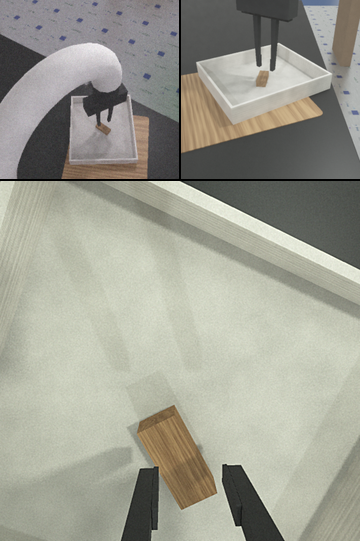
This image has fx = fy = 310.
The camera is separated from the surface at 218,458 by 0.176 m.
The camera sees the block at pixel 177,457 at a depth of 0.159 m.
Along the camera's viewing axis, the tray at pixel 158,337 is 0.161 m out.
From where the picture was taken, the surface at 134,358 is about 0.163 m away.
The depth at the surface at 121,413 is 0.169 m.
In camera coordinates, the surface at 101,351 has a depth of 0.161 m.
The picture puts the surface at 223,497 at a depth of 0.182 m.
